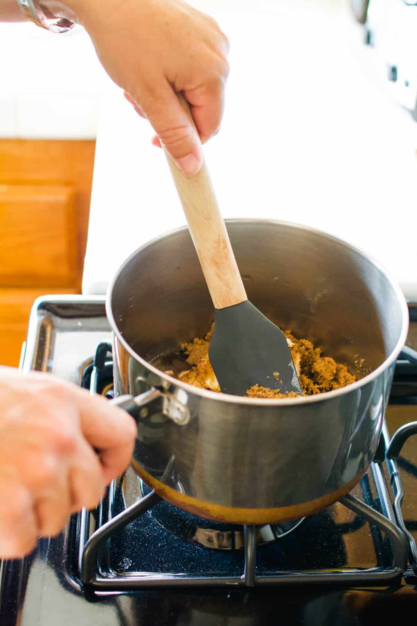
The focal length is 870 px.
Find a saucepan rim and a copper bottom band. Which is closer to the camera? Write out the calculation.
Saucepan rim: pixel (263, 400), depth ≈ 49.9 cm
Copper bottom band: pixel (243, 512), depth ≈ 55.4 cm
Depths: 49.9 < 55.4
Closer to the camera: saucepan rim
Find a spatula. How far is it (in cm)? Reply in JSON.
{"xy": [233, 314], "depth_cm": 66.3}
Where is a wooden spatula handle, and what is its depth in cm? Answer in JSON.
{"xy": [208, 232], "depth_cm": 62.8}
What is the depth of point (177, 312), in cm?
74.9
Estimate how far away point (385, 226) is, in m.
0.883
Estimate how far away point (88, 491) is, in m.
0.463
